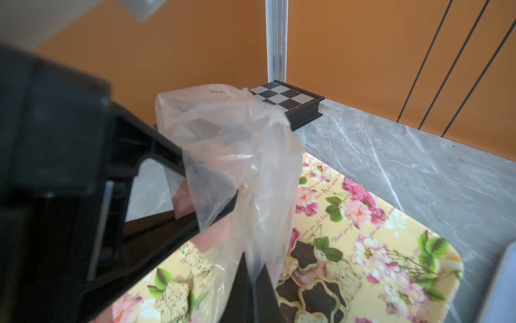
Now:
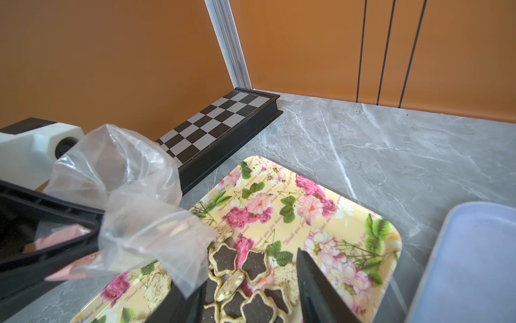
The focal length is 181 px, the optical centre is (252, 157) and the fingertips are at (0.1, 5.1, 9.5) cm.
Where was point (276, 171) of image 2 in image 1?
[321, 170]
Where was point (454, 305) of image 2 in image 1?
out of view
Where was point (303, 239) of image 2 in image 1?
[352, 241]
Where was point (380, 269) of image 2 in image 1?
[438, 286]
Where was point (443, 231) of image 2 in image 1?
[506, 263]
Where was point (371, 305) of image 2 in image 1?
[434, 317]
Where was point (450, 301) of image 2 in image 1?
out of view
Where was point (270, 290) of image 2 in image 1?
[326, 281]
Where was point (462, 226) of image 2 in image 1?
out of view
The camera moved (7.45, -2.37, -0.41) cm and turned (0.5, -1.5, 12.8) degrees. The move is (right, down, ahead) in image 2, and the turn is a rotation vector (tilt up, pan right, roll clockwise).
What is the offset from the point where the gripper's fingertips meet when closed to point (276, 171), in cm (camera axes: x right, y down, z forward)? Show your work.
Same point in image 1: (321, 170)
Lens distortion: small
With the camera's turn undone = (321, 170) rotated by (-0.5, 1.5, -12.8) degrees = (328, 155)
Parallax in x = 328 - 276 = 52 px
Pixels from centre = 328 - 252 = 76 px
Depth = (focal length · move right - pixels from centre · move ahead) / parallax = (181 · 7.45 - 76 · (-0.41)) / 52 = (1348.45 - (-31.16)) / 52 = 1379.61 / 52 = 26.5 cm
Right of the camera ≈ 3.6 cm
Down from the camera ≈ 1.9 cm
Offset = (right, down, depth) - fingertips = (3.6, 1.9, 26.5) - (0.1, 5.1, 9.5) = (3.5, -3.2, 17.0) cm
Between the fingers? no
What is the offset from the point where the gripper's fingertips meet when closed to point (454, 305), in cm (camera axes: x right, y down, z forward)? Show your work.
Same point in image 1: out of view, so can't triangulate
Depth by eye ≈ 13.1 cm
Right of the camera ≈ 14.7 cm
Down from the camera ≈ 10.0 cm
Offset = (right, down, depth) - fingertips = (14.7, 10.0, 13.1) - (0.1, 5.1, 9.5) = (14.6, 4.9, 3.6) cm
Between the fingers? no
